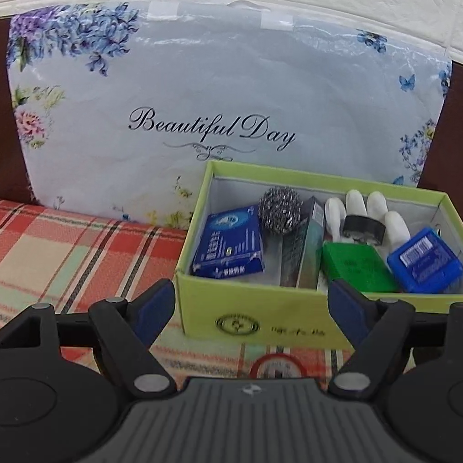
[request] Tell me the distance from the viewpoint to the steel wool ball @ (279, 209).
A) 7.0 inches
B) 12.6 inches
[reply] B) 12.6 inches
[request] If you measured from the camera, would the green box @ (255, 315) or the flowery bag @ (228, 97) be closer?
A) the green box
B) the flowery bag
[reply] A) the green box
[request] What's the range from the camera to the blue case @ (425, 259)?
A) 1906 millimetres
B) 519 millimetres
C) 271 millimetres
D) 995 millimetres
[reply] C) 271 millimetres
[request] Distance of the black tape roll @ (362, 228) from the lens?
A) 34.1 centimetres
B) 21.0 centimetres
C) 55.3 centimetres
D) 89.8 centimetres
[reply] A) 34.1 centimetres
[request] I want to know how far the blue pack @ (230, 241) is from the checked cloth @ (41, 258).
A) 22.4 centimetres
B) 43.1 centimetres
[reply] A) 22.4 centimetres
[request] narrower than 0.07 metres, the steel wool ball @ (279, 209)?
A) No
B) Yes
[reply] B) Yes
